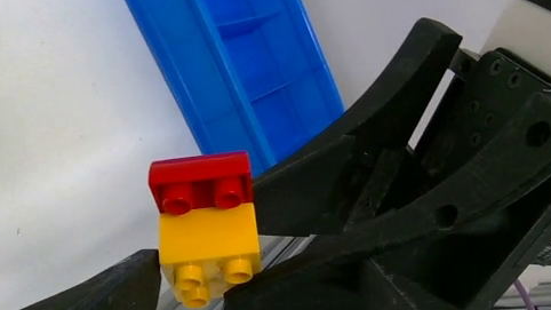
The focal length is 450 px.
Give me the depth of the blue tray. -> 59.7 cm.
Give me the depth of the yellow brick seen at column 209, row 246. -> 14.2 cm.
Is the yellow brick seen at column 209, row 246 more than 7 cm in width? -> No.
